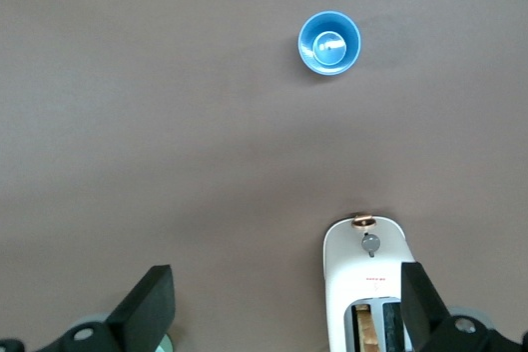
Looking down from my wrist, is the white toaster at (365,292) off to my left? no
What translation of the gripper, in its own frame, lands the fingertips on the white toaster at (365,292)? right: 8.1 centimeters / down: 18.5 centimeters / forward: 30.8 centimeters
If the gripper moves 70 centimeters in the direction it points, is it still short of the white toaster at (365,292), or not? no
